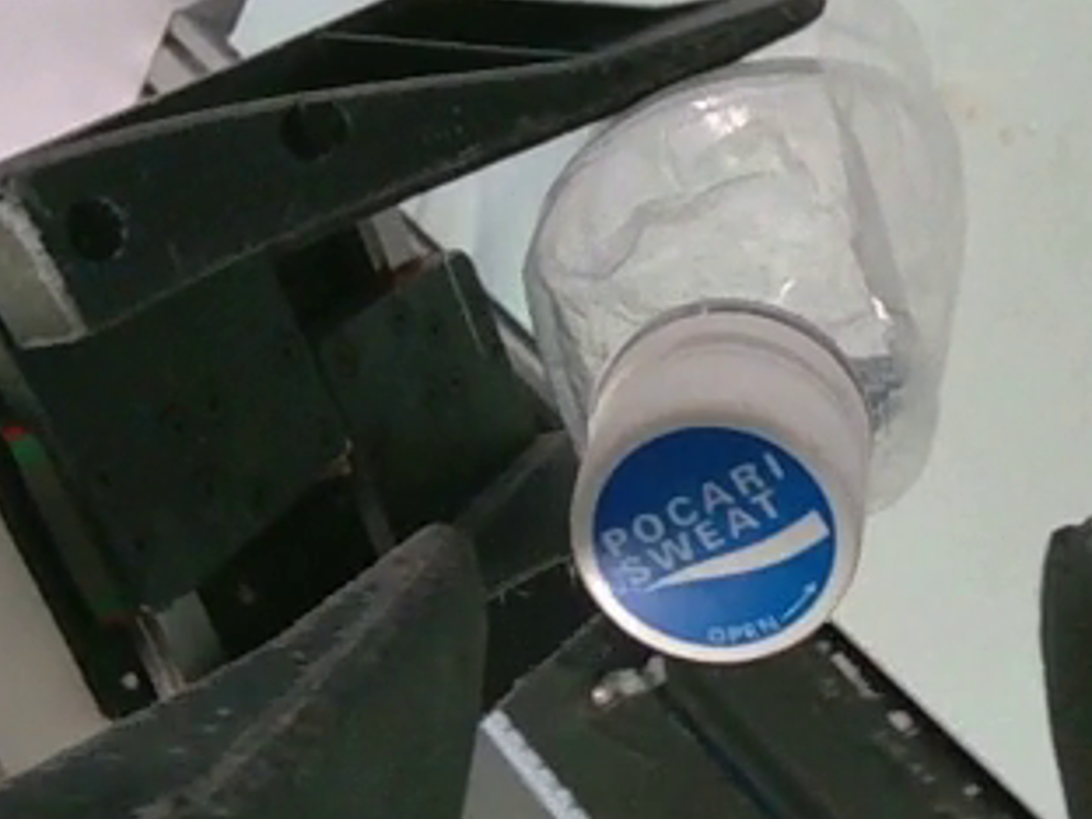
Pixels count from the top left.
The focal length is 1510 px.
To grasp the white cap near <715, 526>, what opening width is needed, in cm? Number only.
2.8
How far apart are the white cap near <715, 526> and the blue-labelled bottle near <747, 246> in real space, point to point, in cm? Number only.
4.8
